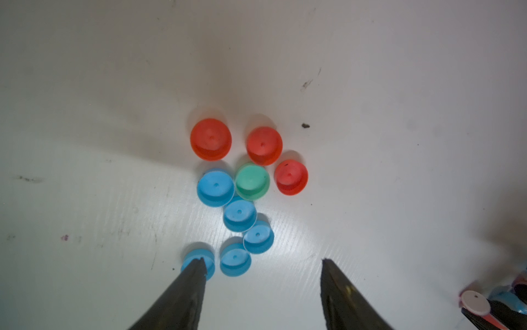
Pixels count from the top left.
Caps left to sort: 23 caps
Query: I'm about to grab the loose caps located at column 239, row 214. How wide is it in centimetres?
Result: 2.6
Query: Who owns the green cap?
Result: Can't tell from the photo
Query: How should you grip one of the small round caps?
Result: Gently, by its sides
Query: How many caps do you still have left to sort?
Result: There are 23 caps left to sort.
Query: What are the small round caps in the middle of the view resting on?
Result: They are resting on a pale, flat surface.
